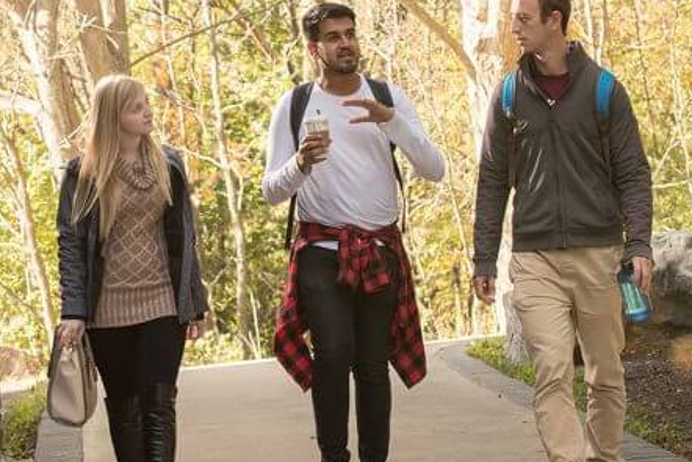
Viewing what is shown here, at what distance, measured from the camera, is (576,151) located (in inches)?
335

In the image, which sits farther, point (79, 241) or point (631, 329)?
point (631, 329)

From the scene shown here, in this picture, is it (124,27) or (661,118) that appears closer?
(124,27)

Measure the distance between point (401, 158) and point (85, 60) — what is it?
500cm

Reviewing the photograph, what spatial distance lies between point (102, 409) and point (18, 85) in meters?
17.2

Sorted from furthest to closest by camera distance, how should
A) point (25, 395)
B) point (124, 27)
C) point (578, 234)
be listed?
point (124, 27), point (25, 395), point (578, 234)

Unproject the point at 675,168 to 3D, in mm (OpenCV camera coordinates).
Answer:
(5905, -1122, 36426)

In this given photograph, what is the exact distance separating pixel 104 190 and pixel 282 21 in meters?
27.5

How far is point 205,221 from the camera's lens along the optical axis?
34232 mm

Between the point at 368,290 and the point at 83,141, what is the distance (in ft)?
4.65

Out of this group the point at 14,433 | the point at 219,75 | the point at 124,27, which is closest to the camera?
the point at 14,433

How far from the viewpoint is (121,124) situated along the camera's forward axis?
339 inches

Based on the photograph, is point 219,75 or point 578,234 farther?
point 219,75

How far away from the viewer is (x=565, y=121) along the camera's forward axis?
336 inches

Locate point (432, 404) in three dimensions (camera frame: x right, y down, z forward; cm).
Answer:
(54, 107, 1264)

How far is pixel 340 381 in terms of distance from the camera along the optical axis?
8.59 m

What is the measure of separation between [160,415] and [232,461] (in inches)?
92.5

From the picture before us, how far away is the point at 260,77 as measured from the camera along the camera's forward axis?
34.2 m

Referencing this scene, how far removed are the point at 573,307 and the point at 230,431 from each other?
149 inches

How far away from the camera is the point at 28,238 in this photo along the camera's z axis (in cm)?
2724

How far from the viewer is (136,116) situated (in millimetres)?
8589

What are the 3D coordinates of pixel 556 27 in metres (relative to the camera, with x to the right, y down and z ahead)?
(0.89, -0.86, 8.60)

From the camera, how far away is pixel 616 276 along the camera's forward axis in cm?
872
